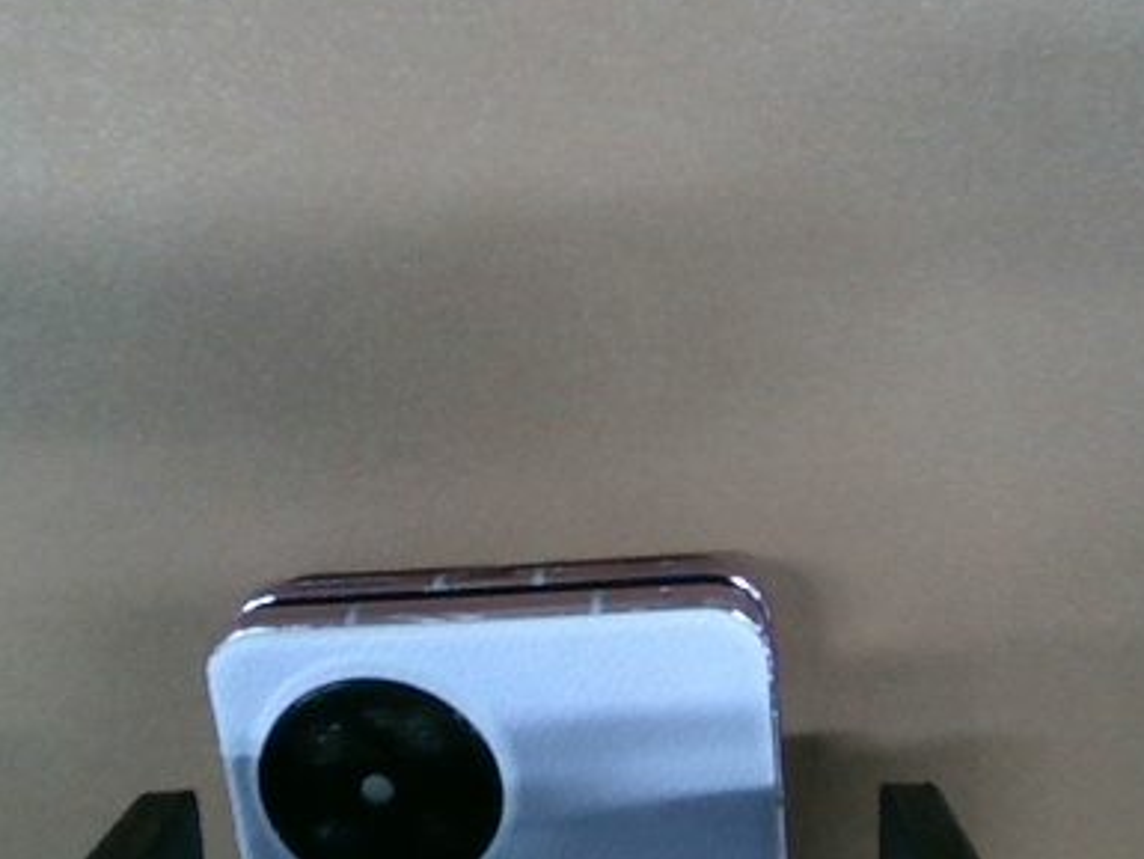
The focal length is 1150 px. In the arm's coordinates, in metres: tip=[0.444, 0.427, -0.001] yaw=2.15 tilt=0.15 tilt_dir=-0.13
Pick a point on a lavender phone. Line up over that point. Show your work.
Lavender phone: at (554, 818)
Spot straight below the gripper: (543, 809)
Gap right in the picture ≈ 0.004 m
Gap up in the picture ≈ 0.010 m
Picture right, in the arm's axes = (cos(yaw), sin(yaw)) = (cos(2.15), sin(2.15)) = (-0.547, 0.837)
Picture up, in the arm's axes = (-sin(yaw), cos(yaw)) = (-0.837, -0.547)
Move = gap right · picture right + gap up · picture up = 0.004 · (-0.547, 0.837) + 0.010 · (-0.837, -0.547) = (-0.011, -0.002) m
Goal = tip + move = (0.444, 0.427) + (-0.011, -0.002) = (0.433, 0.425) m
Distance to move = √((-0.011)² + (-0.002)²) = 0.011 m
Lined up before the move (within 0.02 m)? 0.011 < 0.02, so yes
